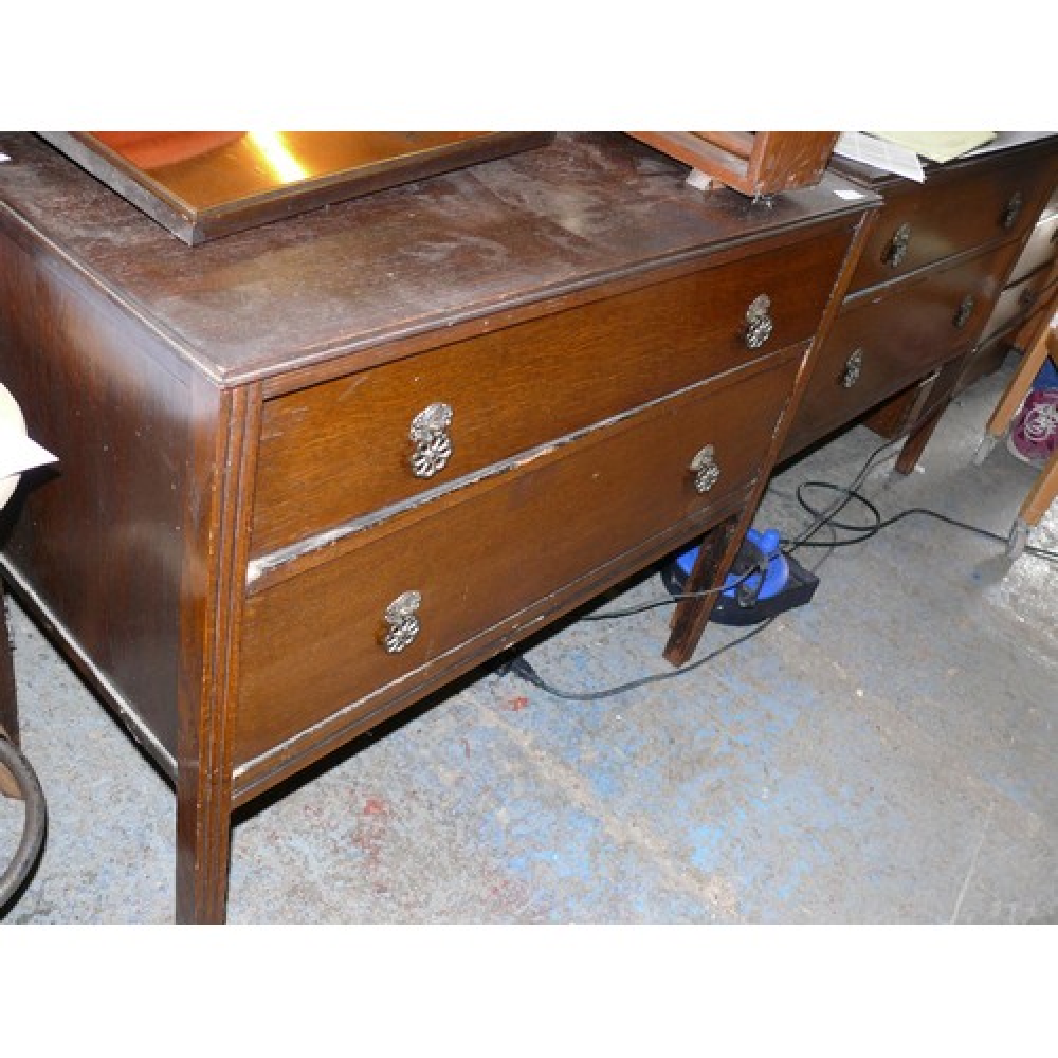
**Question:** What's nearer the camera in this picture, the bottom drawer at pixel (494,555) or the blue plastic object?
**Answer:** It looks like the bottom drawer is nearer.

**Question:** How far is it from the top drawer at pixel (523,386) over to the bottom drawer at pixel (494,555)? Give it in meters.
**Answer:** Around 0.26 metres.

